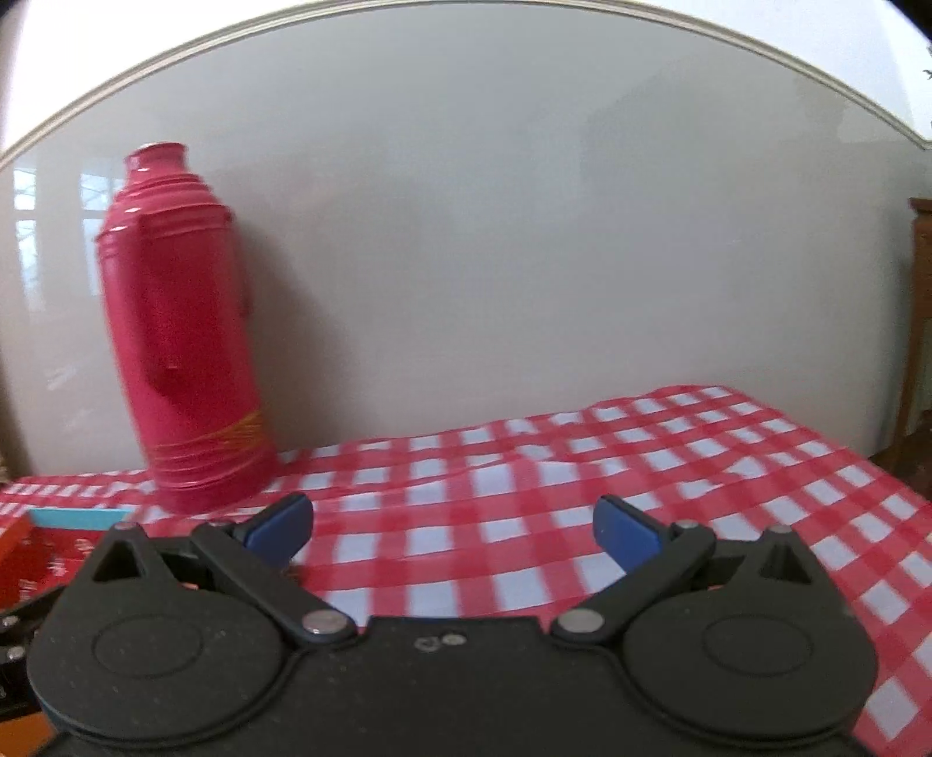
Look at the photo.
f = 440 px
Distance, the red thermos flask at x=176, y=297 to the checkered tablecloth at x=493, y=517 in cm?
32.4
